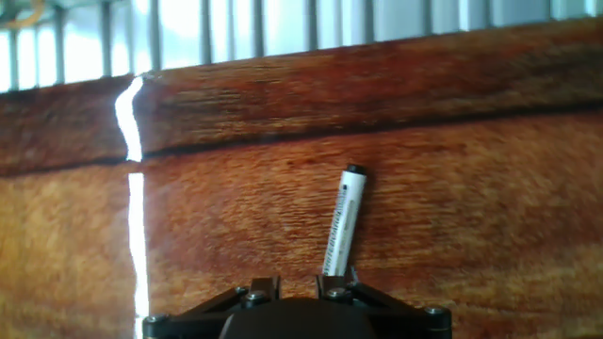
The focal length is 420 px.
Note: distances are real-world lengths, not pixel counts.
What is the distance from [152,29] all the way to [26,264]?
0.210 metres

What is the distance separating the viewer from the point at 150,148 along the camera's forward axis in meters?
0.323

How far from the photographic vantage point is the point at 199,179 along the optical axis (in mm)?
317

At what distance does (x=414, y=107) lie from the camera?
0.294 meters

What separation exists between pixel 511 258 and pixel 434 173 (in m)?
0.075

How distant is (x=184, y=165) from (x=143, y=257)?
7.7 cm

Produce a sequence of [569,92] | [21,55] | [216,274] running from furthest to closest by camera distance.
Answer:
1. [21,55]
2. [216,274]
3. [569,92]

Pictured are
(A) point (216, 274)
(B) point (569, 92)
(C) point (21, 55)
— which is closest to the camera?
(B) point (569, 92)

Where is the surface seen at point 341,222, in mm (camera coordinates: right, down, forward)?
(25, 39, 288)

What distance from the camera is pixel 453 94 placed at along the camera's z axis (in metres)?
0.290

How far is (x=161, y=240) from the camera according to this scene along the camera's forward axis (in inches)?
12.70

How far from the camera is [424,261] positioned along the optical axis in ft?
0.968

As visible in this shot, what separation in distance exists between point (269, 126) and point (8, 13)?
23.2 centimetres

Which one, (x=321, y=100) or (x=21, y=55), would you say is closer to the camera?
(x=321, y=100)

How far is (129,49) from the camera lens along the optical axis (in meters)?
0.325

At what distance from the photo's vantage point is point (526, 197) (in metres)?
0.285

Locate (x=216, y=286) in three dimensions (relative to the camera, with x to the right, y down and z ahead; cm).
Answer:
(-6.5, 9.0, 31.7)

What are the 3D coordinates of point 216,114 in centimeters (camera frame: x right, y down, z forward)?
(-6.5, -3.8, 31.5)

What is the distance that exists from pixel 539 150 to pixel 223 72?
225mm

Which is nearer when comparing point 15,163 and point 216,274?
point 216,274

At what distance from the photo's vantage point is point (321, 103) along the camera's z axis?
0.995ft

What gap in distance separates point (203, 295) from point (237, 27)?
0.656ft

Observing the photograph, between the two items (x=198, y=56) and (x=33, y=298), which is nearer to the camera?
(x=198, y=56)
